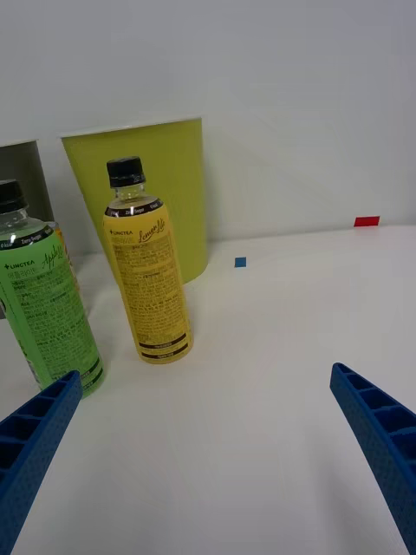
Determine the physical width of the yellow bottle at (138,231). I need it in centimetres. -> 5.8
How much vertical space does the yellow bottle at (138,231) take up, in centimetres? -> 20.4
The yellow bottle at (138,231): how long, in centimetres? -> 20.6
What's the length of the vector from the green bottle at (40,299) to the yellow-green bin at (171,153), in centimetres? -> 24.6
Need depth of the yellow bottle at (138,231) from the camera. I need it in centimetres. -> 29.2
